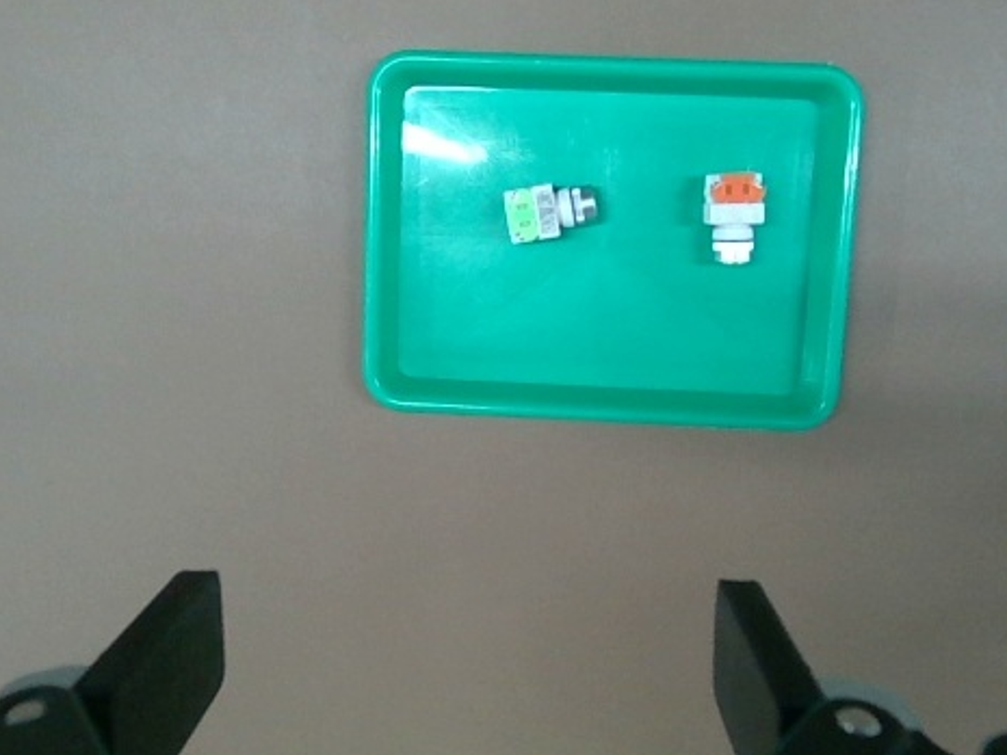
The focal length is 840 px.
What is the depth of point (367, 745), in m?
0.666
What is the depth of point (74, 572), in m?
0.656
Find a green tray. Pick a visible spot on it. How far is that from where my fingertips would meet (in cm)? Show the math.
Where the fingertips would meet: pixel (469, 629), depth ≈ 16.4 cm
Green tray: pixel (613, 323), depth ≈ 61.3 cm
Ahead = object depth - fingertip depth = 61.3 - 16.4 = 44.9 cm
Right of the fingertips ≈ 7.7 cm
Down from the fingertips ≈ -5.4 cm
Total distance = sqrt(ahead^2 + right^2 + down^2) = sqrt(44.9^2 + 7.7^2 + (-5.4)^2) = 45.9 cm
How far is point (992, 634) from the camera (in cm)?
63.3
